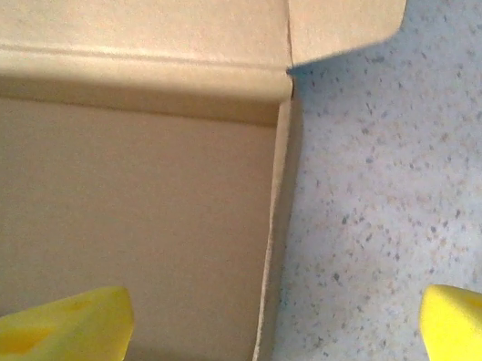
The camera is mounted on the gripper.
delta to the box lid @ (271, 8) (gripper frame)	0.1 cm left, 6.7 cm up and 9.7 cm forward
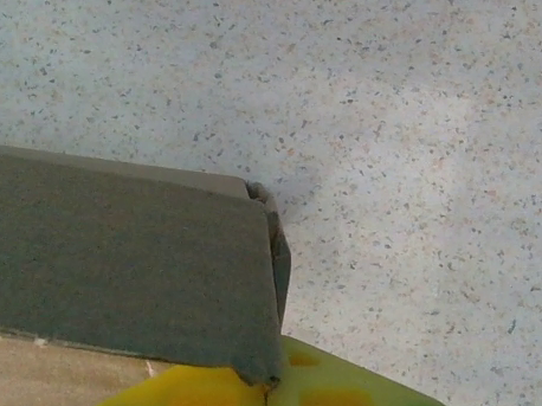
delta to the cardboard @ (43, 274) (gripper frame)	4.1 cm left, 2.1 cm up and 0.1 cm forward
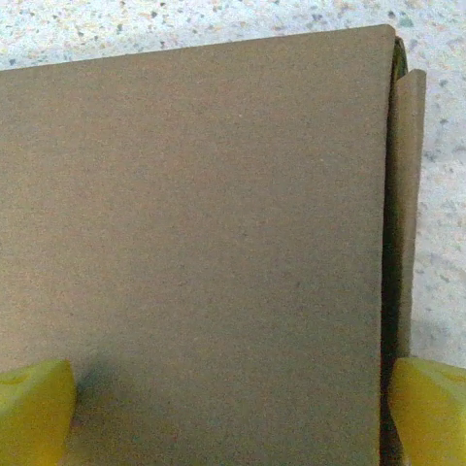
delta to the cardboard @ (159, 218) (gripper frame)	2.0 cm left, 2.9 cm up and 3.0 cm forward
